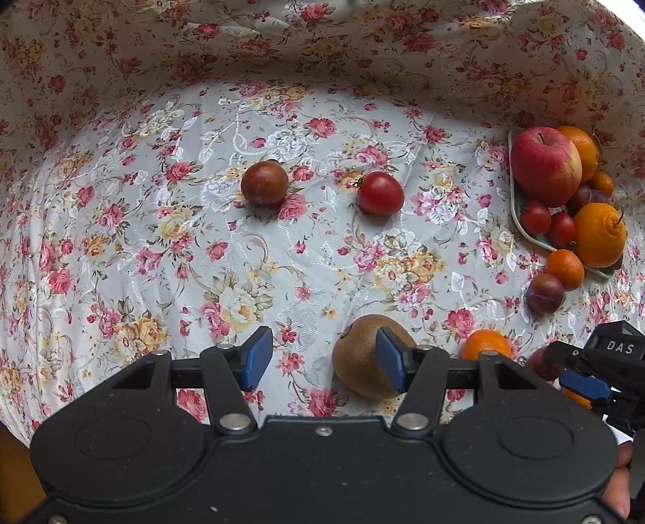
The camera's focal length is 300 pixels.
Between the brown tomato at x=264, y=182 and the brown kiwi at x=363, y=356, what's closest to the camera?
the brown kiwi
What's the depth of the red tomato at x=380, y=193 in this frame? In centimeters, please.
around 21.1 cm
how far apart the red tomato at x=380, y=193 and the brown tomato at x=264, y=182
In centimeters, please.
around 8.2 cm
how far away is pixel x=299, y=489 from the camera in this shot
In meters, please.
around 0.042 m
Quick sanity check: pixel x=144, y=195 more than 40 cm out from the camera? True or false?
false
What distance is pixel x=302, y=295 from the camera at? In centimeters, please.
around 21.1 cm
